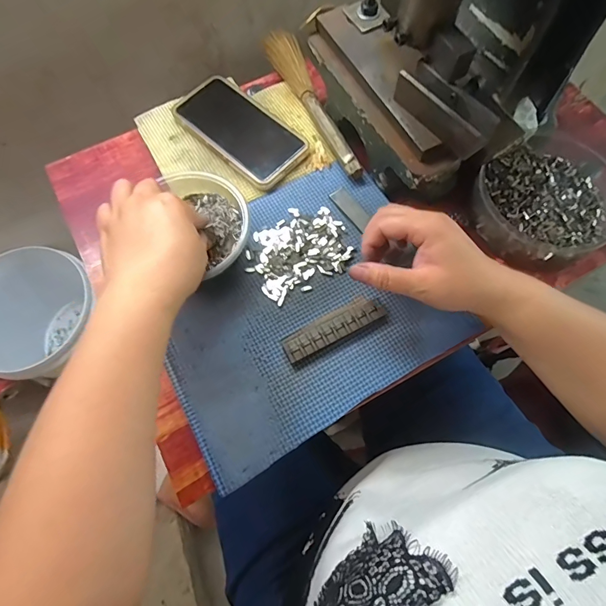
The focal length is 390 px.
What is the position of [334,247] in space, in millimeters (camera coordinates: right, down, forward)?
(32, -55, 393)

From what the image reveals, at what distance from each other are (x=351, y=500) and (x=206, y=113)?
429mm

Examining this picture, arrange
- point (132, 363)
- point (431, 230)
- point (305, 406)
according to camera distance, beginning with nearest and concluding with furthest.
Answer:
point (132, 363), point (431, 230), point (305, 406)

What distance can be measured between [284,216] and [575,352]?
0.286 metres

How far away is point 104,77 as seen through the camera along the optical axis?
0.574 meters

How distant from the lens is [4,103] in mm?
558

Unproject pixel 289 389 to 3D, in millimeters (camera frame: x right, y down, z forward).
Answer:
(-12, 76, 349)

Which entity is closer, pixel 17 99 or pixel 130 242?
pixel 130 242

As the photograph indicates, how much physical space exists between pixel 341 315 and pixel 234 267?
0.381 ft

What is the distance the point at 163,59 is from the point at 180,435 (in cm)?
53.6

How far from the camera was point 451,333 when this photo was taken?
1.215ft

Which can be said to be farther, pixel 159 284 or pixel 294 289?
pixel 294 289

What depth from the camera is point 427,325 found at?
37.0cm

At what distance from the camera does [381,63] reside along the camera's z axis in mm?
374

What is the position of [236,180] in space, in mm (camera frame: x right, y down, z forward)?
(-73, -133, 428)

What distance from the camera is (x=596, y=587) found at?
17.7 cm

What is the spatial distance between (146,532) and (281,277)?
0.755ft

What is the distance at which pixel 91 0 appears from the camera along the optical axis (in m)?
0.510

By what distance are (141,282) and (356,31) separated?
0.329m

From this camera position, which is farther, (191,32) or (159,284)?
(191,32)

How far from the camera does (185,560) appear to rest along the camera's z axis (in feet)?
2.903

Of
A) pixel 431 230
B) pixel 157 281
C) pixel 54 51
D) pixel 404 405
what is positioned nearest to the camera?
pixel 157 281

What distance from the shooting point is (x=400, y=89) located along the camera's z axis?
34.9 cm
